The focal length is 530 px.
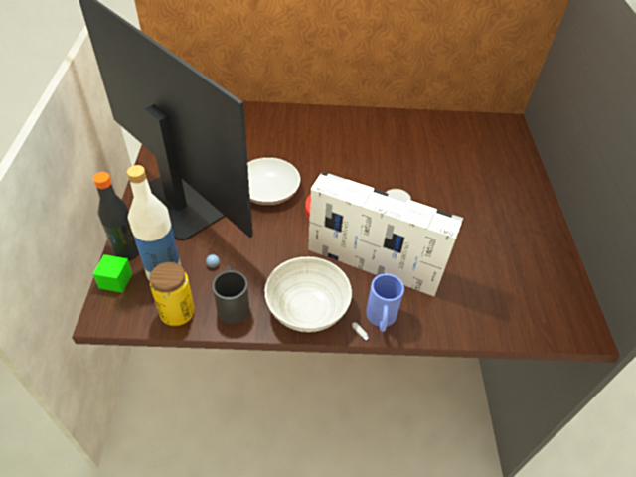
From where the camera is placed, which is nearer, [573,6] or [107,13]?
[107,13]

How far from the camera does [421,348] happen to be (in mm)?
1095

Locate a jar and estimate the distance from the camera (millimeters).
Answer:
(172, 293), 1018 millimeters

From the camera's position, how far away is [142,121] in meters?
1.241

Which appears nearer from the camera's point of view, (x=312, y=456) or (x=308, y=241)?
(x=308, y=241)

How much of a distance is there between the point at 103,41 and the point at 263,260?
595mm

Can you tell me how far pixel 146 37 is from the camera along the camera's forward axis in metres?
1.007

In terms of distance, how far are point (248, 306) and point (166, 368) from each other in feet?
3.032

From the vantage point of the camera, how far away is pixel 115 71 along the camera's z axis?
1200 mm

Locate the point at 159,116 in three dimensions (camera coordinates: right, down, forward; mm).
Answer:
(-330, -253, 1107)

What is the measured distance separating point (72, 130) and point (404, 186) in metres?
0.880

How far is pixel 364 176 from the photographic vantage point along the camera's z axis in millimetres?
1431

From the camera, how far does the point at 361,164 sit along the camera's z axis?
1.462 metres

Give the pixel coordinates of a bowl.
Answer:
(308, 293)

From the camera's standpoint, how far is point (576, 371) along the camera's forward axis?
1.273 metres

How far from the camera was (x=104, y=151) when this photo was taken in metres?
1.607

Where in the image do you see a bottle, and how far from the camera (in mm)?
(150,224), 1026 mm

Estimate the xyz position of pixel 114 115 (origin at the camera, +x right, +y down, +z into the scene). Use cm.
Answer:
(-51.9, -31.4, 136.0)

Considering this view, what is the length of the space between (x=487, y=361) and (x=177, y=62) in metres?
1.462

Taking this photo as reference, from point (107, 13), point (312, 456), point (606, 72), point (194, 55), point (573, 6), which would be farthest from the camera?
point (312, 456)

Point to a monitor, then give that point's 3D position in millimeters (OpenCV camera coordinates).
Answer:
(177,124), at (-293, -237, 1107)
